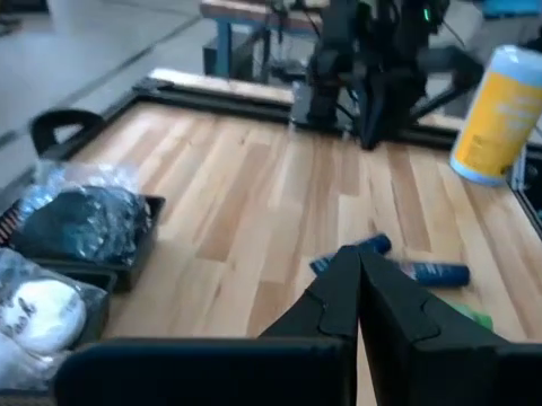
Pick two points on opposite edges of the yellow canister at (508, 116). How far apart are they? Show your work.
Real span ~ 10.8 cm
Edges: (474, 100), (533, 128)
Apparent span = sqrt((533 - 474)**2 + (128 - 100)**2) = 65 px
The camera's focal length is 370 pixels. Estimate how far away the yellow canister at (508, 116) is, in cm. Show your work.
Depth = focal length * real span / apparent span = 370 * 10.8 / 65 = 61.5 cm
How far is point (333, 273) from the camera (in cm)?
8.5
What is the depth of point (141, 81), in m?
0.777
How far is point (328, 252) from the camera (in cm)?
48.4
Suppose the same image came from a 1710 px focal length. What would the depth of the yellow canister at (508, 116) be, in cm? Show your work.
Depth = focal length * real span / apparent span = 1710 * 10.8 / 65 = 284.1 cm
